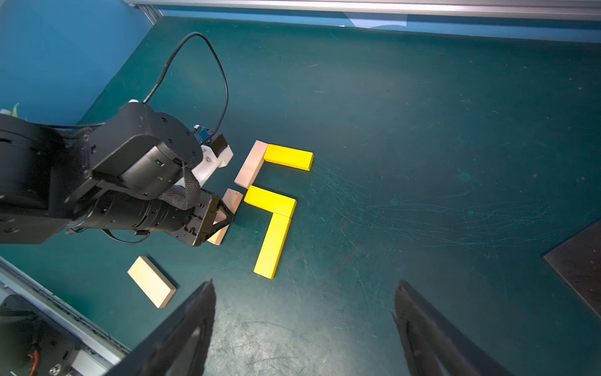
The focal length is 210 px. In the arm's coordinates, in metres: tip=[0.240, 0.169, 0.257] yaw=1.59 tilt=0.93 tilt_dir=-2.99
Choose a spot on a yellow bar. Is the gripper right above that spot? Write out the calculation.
Yellow bar: at (274, 202)
Spot straight below the gripper: (328, 295)
Error right in the picture ~ -0.085 m
Error up in the picture ~ 0.135 m
Picture right, in the arm's axes = (cos(yaw), sin(yaw)) = (cos(1.59), sin(1.59)) = (-0.019, 1.000)
Picture up, in the arm's axes = (-sin(yaw), cos(yaw)) = (-1.000, -0.019)
Move = error right * picture right + error up * picture up = -0.085 * (-0.019, 1.000) + 0.135 * (-1.000, -0.019) = (-0.133, -0.088) m
Target = tip + move = (0.240, 0.169) + (-0.133, -0.088) = (0.107, 0.081) m
Distance to move = sqrt((-0.133)**2 + (-0.088)**2) = 0.159 m
Lined up (within 0.02 m)? 0.159 >= 0.02, so no
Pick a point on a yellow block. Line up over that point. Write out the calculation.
Yellow block: at (295, 158)
Spot straight below the gripper: (328, 295)
Error right in the picture ~ -0.049 m
Error up in the picture ~ 0.213 m
Picture right, in the arm's axes = (cos(yaw), sin(yaw)) = (cos(1.59), sin(1.59)) = (-0.019, 1.000)
Picture up, in the arm's axes = (-sin(yaw), cos(yaw)) = (-1.000, -0.019)
Move = error right * picture right + error up * picture up = -0.049 * (-0.019, 1.000) + 0.213 * (-1.000, -0.019) = (-0.212, -0.053) m
Target = tip + move = (0.240, 0.169) + (-0.212, -0.053) = (0.028, 0.116) m
Distance to move = sqrt((-0.212)**2 + (-0.053)**2) = 0.219 m
Lined up to begin with (within 0.02 m)? 0.219 >= 0.02, so no
